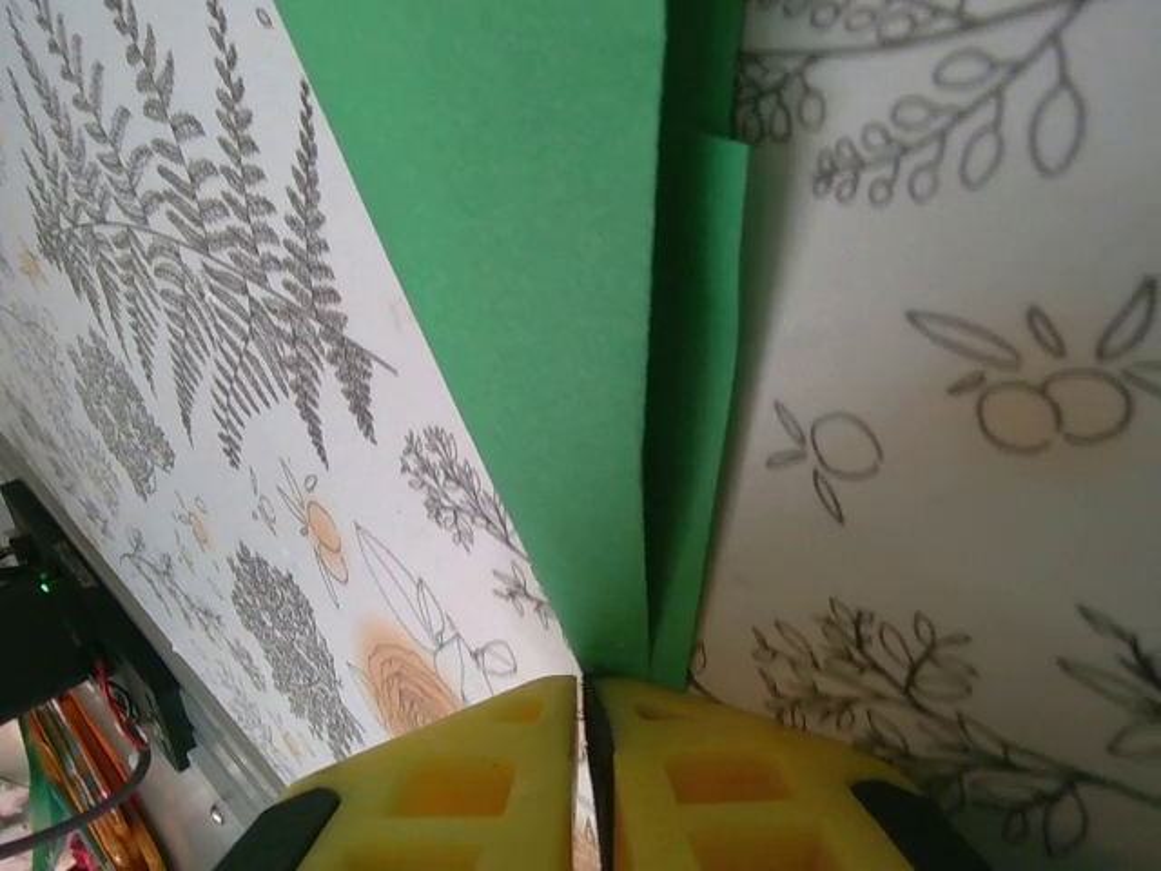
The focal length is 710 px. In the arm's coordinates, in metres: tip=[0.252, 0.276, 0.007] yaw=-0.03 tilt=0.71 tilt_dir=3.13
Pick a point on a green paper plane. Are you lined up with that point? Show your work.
Green paper plane: pixel (526, 273)
Spot straight below the gripper: (600, 700)
Gap right in the picture: about -0.005 m
Gap up in the picture: about 0.057 m
Picture right, in the arm's axes = (cos(yaw), sin(yaw)) = (cos(-0.03), sin(-0.03)) = (1.000, -0.030)
Picture up, in the arm's axes = (-sin(yaw), cos(yaw)) = (0.030, 1.000)
Move = gap right * picture right + gap up * picture up = -0.005 * (1.000, -0.030) + 0.057 * (0.030, 1.000) = (-0.003, 0.057) m
Target = tip + move = (0.252, 0.276) + (-0.003, 0.057) = (0.249, 0.333) m
Length of the move = sqrt((-0.003)^2 + 0.057^2) = 0.057 m
Lined up (within 0.02 m)? 0.057 >= 0.02, so no
